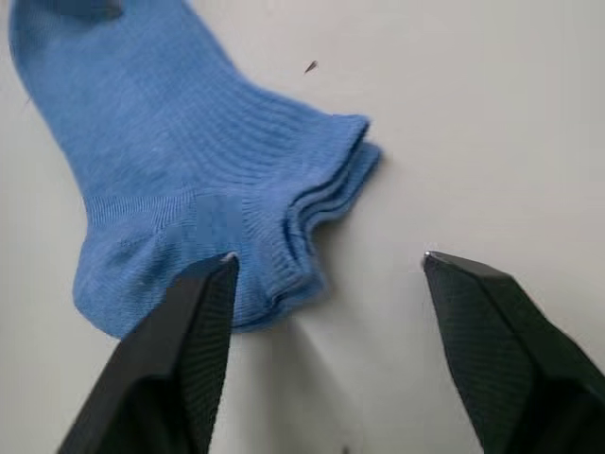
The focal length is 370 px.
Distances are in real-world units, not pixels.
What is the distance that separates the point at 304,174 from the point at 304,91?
1.77 inches

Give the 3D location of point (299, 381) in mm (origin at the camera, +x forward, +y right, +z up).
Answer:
(104, -1, -44)

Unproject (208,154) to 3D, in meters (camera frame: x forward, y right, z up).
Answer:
(0.137, -0.035, 0.026)

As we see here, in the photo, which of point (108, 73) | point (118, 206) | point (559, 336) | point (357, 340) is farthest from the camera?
point (108, 73)

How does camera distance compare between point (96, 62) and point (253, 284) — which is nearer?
point (253, 284)

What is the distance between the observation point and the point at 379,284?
108 mm

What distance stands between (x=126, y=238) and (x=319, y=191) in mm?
69

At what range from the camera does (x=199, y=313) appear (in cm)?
6.8

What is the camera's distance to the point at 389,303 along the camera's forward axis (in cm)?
10.6

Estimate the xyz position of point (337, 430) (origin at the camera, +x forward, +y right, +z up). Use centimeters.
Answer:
(9.7, 0.9, -5.5)

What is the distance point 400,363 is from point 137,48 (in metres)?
0.180

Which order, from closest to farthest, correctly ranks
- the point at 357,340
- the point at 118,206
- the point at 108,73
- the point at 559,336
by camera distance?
the point at 559,336, the point at 357,340, the point at 118,206, the point at 108,73

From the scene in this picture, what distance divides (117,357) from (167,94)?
0.130 metres

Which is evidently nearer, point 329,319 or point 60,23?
point 329,319

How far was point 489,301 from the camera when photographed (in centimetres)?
7.0

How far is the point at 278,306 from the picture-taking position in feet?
0.350

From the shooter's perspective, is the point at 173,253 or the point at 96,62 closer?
the point at 173,253

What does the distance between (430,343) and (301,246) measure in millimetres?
44

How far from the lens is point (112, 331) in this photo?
4.56 inches

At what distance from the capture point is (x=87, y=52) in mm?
185

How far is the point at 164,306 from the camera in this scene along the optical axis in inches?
2.72

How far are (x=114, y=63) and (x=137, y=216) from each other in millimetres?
92

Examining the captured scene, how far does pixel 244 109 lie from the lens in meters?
0.141
